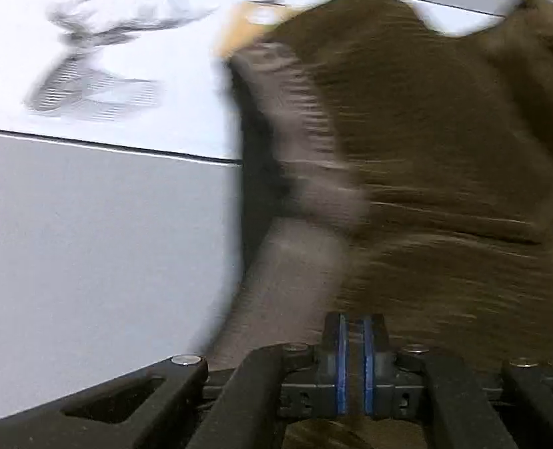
Operator: Answer this for the image: point column 308, row 333 closer to the camera than point column 29, row 137? Answer yes or no.
Robot: Yes.
Operator: I want to know how far point column 248, row 163 is from the camera. Answer in a sentence.
Robot: Relative to the camera, point column 248, row 163 sits at a depth of 0.329 m.
Operator: What distance separates point column 472, row 107 from point column 29, row 137? Answer in a sentence.
Robot: The real-world distance between point column 472, row 107 and point column 29, row 137 is approximately 0.335 m.
Operator: If I drew a straight line from point column 177, row 151 to point column 308, row 333, how long would it be? Answer in a sentence.
Robot: The straight-line distance between point column 177, row 151 and point column 308, row 333 is 0.172 m.
Operator: How far is point column 335, row 151 from me, looking through this camera? Answer in a sentence.
Robot: The camera depth at point column 335, row 151 is 0.330 m.
Operator: need distance point column 264, row 48 to point column 335, row 151
Answer in a sentence.
Robot: The Euclidean distance from point column 264, row 48 to point column 335, row 151 measures 0.100 m.
